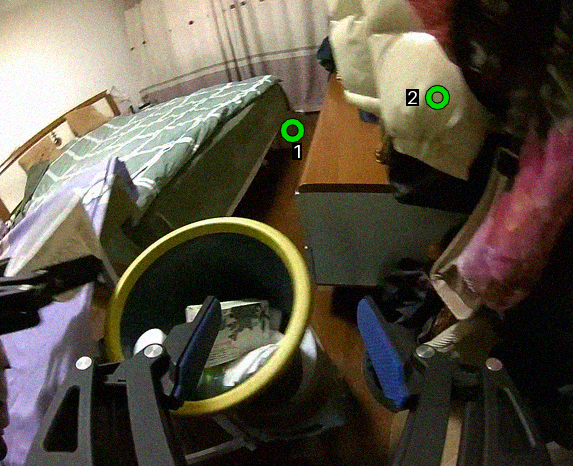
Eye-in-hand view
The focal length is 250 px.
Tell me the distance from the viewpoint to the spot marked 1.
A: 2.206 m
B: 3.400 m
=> A: 2.206 m
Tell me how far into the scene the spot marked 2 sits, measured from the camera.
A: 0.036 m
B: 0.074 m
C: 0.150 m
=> C: 0.150 m
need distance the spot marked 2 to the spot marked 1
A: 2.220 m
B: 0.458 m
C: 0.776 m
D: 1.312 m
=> A: 2.220 m
